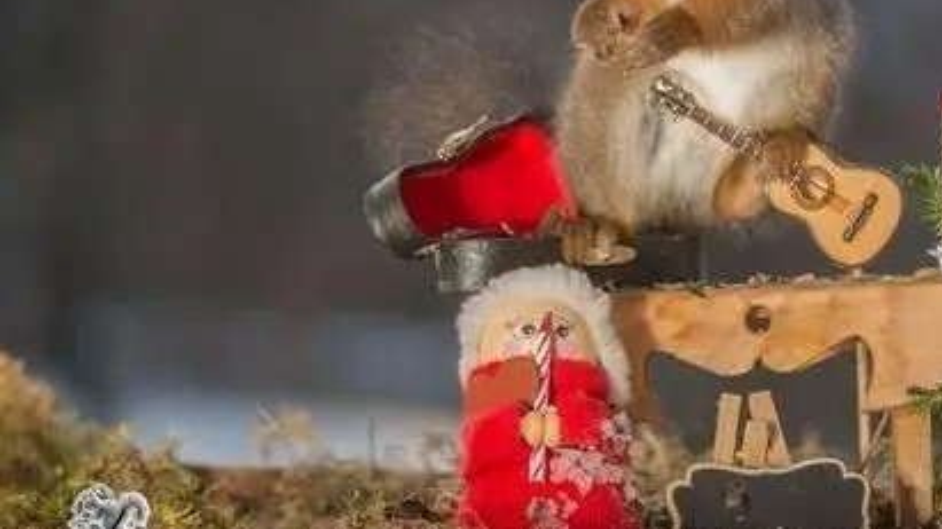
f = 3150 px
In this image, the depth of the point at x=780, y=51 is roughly 107.9 cm.
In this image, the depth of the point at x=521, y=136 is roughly 112.0 cm.
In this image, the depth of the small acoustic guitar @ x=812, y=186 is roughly 107.5 cm.
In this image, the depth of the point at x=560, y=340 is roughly 103.3 cm.
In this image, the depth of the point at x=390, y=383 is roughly 140.1 cm.
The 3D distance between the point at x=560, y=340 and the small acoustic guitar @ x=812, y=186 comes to 10.5 cm.
